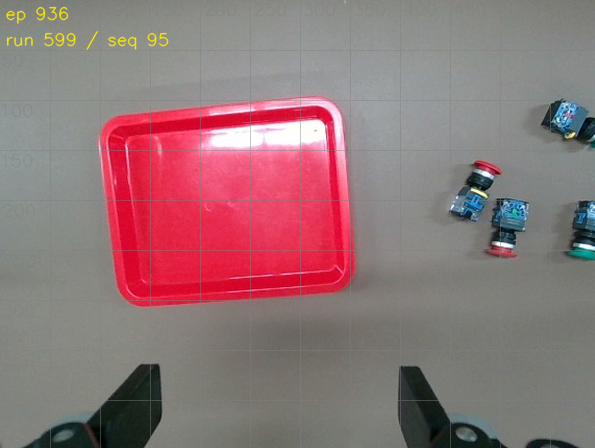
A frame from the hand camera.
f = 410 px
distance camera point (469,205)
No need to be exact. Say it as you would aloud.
five hundred twenty-seven millimetres
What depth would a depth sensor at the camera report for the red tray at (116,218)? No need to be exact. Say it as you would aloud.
five hundred sixty-three millimetres
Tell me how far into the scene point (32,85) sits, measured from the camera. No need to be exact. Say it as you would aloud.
five hundred seventy-five millimetres
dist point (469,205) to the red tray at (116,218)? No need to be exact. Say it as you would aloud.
four hundred seventy-nine millimetres
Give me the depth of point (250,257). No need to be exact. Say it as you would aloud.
five hundred eighty-five millimetres
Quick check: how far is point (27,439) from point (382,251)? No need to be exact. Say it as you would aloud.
six hundred twenty millimetres
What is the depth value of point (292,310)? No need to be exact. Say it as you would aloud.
five hundred eighty-nine millimetres
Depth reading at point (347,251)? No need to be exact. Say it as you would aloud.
five hundred forty-eight millimetres
